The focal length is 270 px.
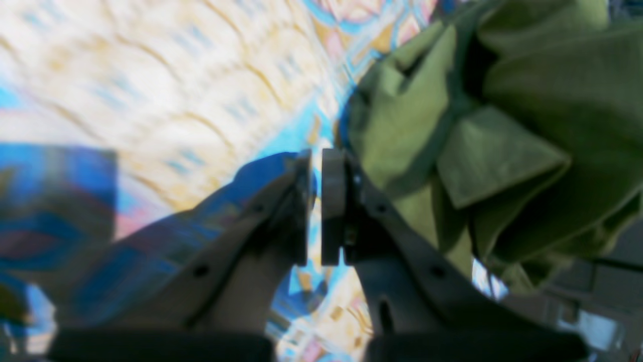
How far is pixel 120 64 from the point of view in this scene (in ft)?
0.264

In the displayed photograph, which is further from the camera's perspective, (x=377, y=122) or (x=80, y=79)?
(x=377, y=122)

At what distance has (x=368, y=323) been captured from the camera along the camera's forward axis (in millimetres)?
169

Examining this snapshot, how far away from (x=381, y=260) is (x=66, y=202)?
91 millimetres

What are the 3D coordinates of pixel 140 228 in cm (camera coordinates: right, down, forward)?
(-6.1, 1.4, 8.8)

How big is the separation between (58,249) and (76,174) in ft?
0.071

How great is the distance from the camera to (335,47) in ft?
0.426

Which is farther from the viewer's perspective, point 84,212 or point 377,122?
point 377,122

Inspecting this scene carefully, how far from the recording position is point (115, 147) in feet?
0.268

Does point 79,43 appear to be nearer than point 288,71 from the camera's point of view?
Yes

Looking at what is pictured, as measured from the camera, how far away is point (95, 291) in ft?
0.270

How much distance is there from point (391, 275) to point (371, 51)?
120mm

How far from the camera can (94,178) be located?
8.0 centimetres

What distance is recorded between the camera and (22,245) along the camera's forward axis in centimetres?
7.2

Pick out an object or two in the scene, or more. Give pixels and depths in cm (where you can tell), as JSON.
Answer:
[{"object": "t-shirt", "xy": [503, 126]}, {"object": "table", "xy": [150, 75], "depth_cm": 8.6}]

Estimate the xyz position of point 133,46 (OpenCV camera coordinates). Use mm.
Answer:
(-59, -42, 82)

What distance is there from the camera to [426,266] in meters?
0.065

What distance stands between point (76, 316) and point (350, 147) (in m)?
0.120
